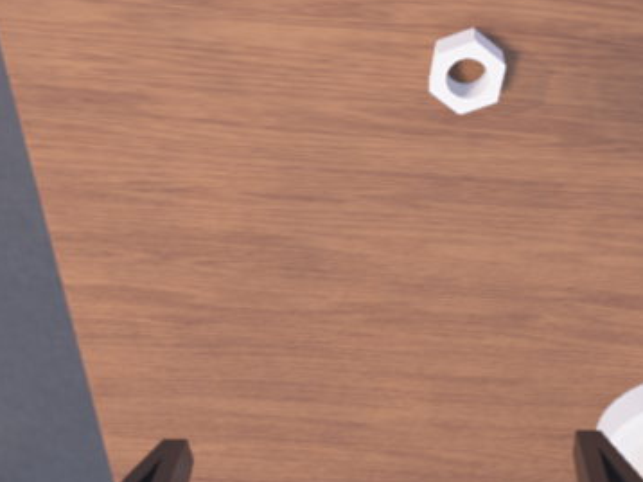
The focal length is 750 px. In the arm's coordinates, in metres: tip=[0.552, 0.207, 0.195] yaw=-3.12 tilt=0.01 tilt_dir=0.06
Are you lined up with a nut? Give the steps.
Nut: pixel (471, 90)
Going straight down, the gripper lands at: (407, 48)
Gap right in the image ~ 0.024 m
Gap up in the image ~ -0.016 m
Image right, in the arm's axes = (cos(yaw), sin(yaw)) = (cos(-3.12), sin(-3.12)) = (-1.000, -0.022)
Image up, in the arm's axes = (-sin(yaw), cos(yaw)) = (0.022, -1.000)
Move = gap right * image right + gap up * image up = 0.024 * (-1.000, -0.022) + (-0.016) * (0.022, -1.000) = (-0.024, 0.015) m
Target = tip + move = (0.552, 0.207) + (-0.024, 0.015) = (0.528, 0.222) m
Distance to move = sqrt((-0.024)**2 + 0.015**2) = 0.028 m
Lined up (within 0.02 m)? 0.028 >= 0.02, so no
